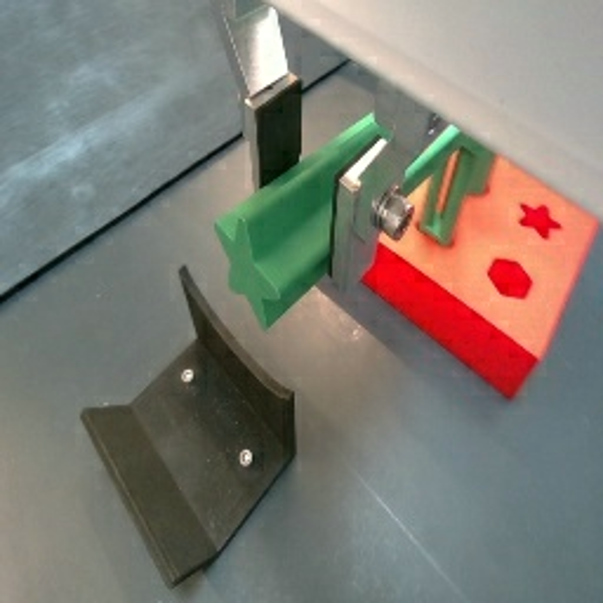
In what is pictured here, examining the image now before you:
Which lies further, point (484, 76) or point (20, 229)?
point (20, 229)

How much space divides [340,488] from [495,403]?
143 mm

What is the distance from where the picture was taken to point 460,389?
12.26 inches

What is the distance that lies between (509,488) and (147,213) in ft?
1.342

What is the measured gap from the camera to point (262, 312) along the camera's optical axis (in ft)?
0.454

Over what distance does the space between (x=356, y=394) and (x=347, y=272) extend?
0.195 m

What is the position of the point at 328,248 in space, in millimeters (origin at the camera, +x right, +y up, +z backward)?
(13, 15, -137)

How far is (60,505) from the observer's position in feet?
0.892

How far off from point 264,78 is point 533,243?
0.956ft

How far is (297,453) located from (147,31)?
409 mm

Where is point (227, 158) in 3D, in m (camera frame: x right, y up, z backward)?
(-0.087, 0.138, -0.473)

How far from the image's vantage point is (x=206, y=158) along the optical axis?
1.545 feet

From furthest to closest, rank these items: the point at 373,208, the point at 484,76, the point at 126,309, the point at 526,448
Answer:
the point at 126,309, the point at 526,448, the point at 373,208, the point at 484,76

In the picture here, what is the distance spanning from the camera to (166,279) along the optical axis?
0.377 m

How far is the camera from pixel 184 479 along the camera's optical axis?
27.3 cm

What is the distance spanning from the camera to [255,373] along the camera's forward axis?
0.838ft

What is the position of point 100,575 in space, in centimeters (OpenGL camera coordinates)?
(-13.3, -14.1, -24.9)

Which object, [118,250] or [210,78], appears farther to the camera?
[210,78]

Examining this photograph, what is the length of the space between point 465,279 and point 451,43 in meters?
0.267

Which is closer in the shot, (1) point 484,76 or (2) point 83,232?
(1) point 484,76

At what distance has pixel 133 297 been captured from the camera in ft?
1.200

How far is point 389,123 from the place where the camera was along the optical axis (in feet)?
0.355

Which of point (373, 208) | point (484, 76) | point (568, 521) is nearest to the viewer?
point (484, 76)
